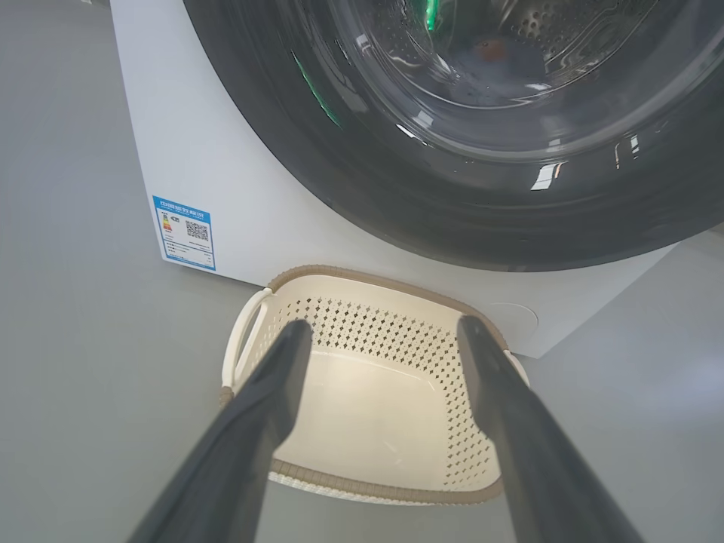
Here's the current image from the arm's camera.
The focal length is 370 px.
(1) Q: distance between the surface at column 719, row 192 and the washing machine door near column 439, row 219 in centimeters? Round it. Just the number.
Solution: 23
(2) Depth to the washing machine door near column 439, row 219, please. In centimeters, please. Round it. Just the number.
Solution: 34
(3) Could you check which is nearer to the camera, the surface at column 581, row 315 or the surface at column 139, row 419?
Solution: surface at column 139, row 419
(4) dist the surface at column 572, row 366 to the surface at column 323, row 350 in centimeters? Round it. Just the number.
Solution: 41
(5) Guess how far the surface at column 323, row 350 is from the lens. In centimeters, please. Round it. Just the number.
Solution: 51
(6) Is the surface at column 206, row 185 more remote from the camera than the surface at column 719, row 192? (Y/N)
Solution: Y
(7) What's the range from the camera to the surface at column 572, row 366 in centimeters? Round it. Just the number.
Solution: 59
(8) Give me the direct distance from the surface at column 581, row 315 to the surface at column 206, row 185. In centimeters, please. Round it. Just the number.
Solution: 49
